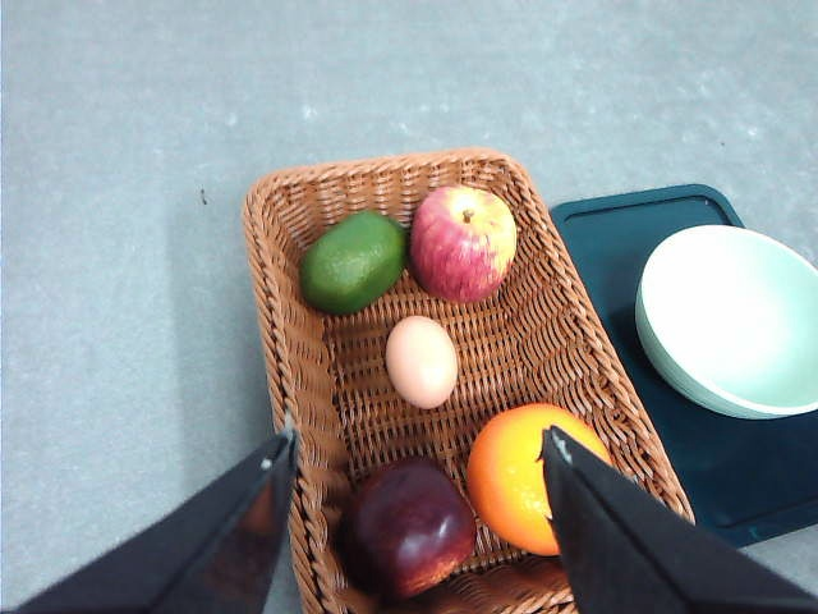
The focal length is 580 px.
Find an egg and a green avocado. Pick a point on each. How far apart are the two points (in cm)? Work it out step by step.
Egg: pixel (422, 357), depth ≈ 34.7 cm
Green avocado: pixel (355, 261), depth ≈ 36.1 cm
Offset across the image ≈ 7.2 cm
Depth offset = 36.1 - 34.7 = 1.4 cm
Total distance = sqrt(offset across the image^2 + depth offset^2) = sqrt(7.2^2 + 1.4^2) = 7.3 cm
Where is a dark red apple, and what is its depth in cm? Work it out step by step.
Pixel: (407, 527)
Edges: (347, 572), (457, 490)
Size in the image = sqrt((457 - 347)^2 + (572 - 490)^2) = 137 px
Physical size ≈ 6.7 cm
Depth = focal length * physical size / size in the image = 580 * 6.7 / 137 = 28.4 cm
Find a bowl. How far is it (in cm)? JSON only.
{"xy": [725, 297], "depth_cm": 43.0}
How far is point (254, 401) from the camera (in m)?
0.37
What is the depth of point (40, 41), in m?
0.53
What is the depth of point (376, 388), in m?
0.38
